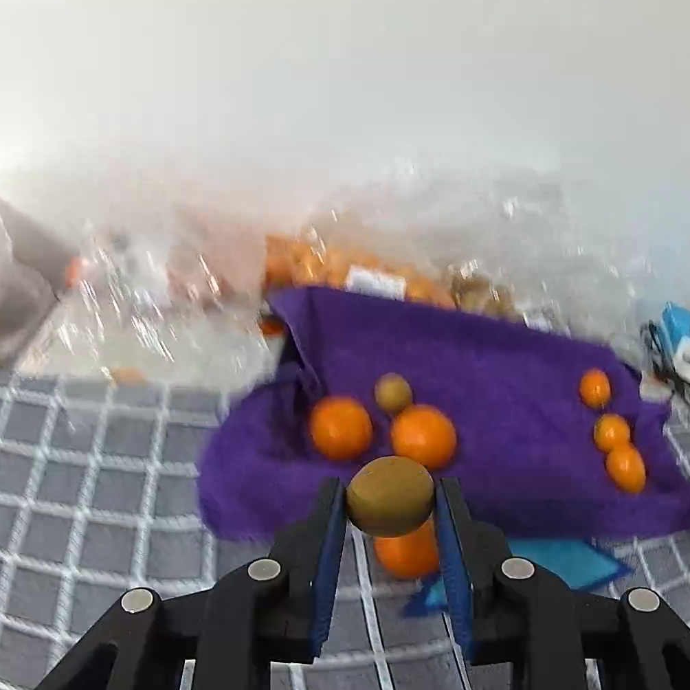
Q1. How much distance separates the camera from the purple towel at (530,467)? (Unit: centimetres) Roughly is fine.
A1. That's 30 cm.

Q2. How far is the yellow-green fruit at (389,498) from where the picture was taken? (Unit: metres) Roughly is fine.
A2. Approximately 0.11 m.

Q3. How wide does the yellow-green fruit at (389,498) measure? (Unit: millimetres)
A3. Around 24 mm, I'd say.

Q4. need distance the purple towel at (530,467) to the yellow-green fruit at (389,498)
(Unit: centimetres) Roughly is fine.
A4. It's about 23 cm.

